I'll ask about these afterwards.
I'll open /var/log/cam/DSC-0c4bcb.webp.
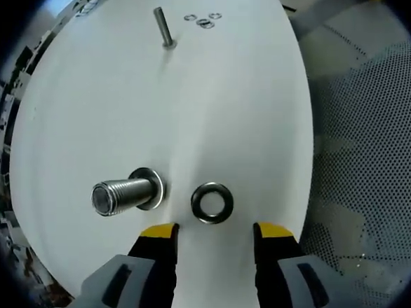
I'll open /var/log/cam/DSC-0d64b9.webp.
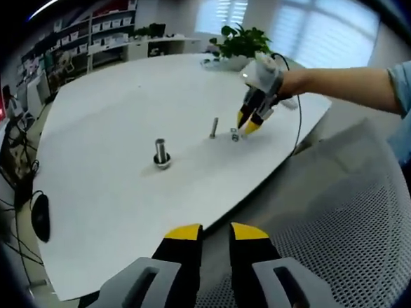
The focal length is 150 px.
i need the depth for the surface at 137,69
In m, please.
~0.737 metres
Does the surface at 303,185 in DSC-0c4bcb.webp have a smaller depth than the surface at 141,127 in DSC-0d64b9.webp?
yes
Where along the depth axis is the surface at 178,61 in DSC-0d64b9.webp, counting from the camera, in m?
~0.930 metres
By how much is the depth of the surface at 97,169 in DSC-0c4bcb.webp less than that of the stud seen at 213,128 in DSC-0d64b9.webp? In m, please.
0.234 metres
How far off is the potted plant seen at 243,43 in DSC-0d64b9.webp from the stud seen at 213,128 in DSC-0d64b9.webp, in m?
~0.762 metres
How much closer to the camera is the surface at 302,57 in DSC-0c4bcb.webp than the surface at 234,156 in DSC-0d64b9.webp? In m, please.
0.223 metres
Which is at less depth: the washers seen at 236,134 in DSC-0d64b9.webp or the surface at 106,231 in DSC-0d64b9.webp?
the surface at 106,231 in DSC-0d64b9.webp
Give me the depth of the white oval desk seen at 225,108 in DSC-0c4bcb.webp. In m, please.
~0.136 metres
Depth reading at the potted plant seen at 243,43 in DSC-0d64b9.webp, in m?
~0.726 metres
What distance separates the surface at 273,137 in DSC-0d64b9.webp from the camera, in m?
~0.443 metres
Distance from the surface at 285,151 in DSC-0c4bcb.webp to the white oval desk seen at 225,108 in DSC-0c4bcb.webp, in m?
~0.071 metres
